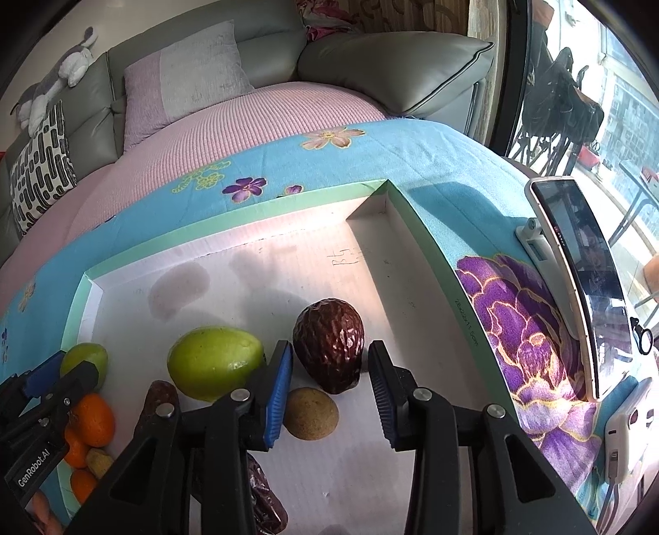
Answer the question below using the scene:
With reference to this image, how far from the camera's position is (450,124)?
0.402 meters

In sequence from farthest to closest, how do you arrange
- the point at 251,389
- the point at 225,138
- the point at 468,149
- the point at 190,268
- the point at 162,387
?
the point at 225,138 > the point at 468,149 > the point at 190,268 > the point at 162,387 > the point at 251,389

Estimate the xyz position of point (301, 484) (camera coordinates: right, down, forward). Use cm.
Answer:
(-1.3, 9.8, 9.4)

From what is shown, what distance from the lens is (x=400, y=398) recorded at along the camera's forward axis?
7.5 cm

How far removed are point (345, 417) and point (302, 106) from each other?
0.467m

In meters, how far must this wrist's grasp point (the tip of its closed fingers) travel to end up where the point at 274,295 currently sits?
0.053

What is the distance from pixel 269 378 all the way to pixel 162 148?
1.669 ft

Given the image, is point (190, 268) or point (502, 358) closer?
point (502, 358)

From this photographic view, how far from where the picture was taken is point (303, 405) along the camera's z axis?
99 millimetres

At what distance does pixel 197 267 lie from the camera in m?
0.178

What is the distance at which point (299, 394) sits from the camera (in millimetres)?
103

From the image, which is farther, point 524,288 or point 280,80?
point 280,80

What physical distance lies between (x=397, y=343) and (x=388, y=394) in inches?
2.18

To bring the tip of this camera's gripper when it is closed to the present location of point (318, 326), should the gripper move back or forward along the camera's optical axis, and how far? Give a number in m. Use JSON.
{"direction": "back", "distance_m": 0.020}

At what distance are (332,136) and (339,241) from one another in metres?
0.195

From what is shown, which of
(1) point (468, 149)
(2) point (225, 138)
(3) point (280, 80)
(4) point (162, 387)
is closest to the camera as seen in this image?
(4) point (162, 387)

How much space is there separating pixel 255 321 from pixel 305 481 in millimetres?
97

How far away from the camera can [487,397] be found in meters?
0.096

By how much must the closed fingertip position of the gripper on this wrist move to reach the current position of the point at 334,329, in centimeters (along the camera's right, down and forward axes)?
(0.1, -1.7, -2.2)

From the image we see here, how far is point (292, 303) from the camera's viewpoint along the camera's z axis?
153 millimetres

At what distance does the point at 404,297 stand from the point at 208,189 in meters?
0.235

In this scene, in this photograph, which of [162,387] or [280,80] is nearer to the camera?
[162,387]

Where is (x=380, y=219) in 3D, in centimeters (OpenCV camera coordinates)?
(4.0, -4.9, 18.6)

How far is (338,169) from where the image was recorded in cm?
23.7

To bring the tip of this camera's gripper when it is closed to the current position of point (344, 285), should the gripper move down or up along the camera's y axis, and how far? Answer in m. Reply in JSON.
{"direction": "up", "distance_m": 0.035}

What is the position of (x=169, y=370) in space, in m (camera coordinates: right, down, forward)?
(-0.078, 0.043, 0.102)

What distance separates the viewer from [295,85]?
0.508 m
